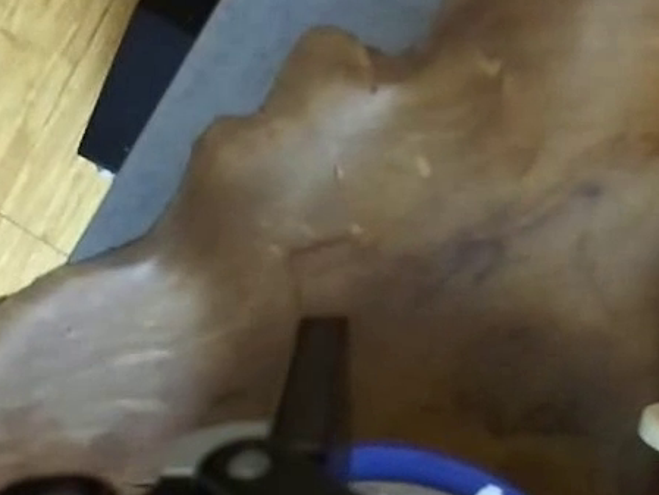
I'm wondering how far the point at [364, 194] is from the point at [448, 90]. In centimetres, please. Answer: My estimate is 2.9 centimetres.
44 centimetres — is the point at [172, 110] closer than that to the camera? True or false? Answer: True.
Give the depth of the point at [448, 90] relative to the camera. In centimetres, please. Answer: Close to 20.7 centimetres.
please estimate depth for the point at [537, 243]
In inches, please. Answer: 9.0 inches, roughly.
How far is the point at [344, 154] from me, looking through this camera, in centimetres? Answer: I'd say 21.5 centimetres.
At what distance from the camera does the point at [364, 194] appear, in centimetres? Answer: That's 22.3 centimetres.
